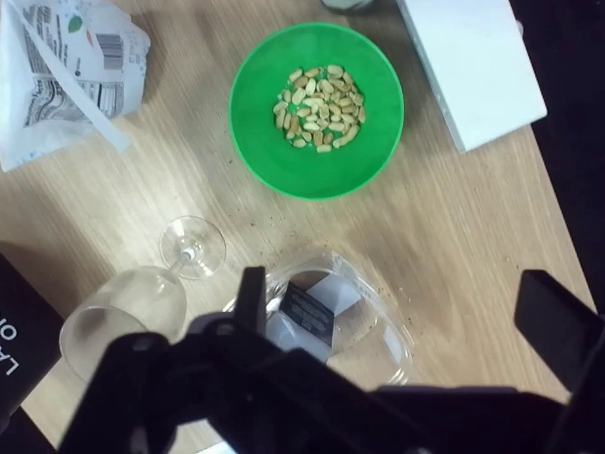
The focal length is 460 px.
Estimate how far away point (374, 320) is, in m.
0.563
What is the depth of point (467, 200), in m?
0.508
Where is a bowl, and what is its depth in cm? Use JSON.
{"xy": [312, 175], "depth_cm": 47.2}
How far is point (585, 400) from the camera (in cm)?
8.3
